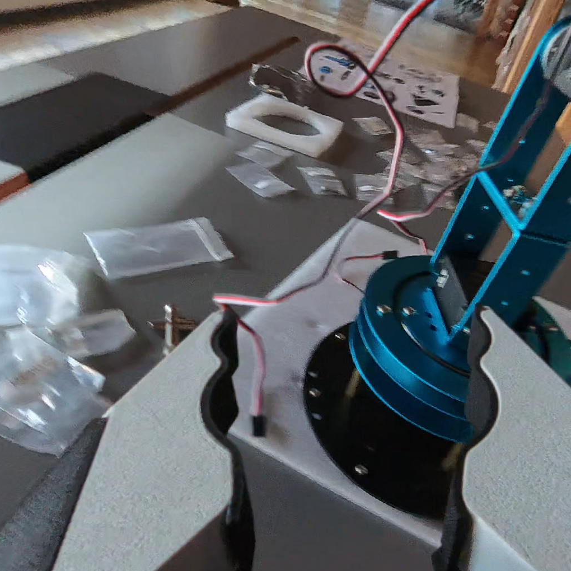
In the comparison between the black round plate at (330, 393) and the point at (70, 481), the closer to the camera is the point at (70, 481).
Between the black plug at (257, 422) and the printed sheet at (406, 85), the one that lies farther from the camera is the printed sheet.
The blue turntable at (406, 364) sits twenty centimetres from the camera.
